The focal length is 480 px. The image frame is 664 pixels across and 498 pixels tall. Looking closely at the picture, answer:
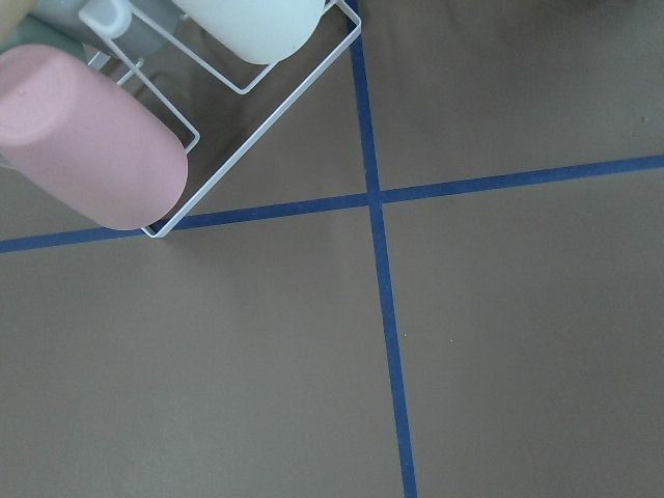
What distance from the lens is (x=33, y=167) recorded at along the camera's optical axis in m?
0.248

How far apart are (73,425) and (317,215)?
0.267 meters

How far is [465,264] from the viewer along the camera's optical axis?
0.375m

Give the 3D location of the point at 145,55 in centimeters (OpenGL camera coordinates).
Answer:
(-11.8, 12.4, -30.4)

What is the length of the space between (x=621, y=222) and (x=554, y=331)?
9.7 cm

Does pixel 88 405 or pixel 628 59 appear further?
pixel 88 405

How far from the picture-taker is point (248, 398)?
388 millimetres

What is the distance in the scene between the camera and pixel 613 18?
1.191 feet

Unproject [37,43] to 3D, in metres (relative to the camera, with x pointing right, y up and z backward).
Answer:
(-0.155, 0.110, -0.253)

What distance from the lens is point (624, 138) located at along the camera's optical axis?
365mm

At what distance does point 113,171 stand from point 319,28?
20.2cm

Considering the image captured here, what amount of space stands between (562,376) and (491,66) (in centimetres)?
24.4

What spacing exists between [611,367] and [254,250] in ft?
0.953

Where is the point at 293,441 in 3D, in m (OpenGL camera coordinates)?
(-0.032, -0.152, -0.386)

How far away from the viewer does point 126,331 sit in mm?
394

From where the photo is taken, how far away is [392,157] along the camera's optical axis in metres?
0.377

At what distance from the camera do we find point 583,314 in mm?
369

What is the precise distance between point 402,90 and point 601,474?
0.335 meters

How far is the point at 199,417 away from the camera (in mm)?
391
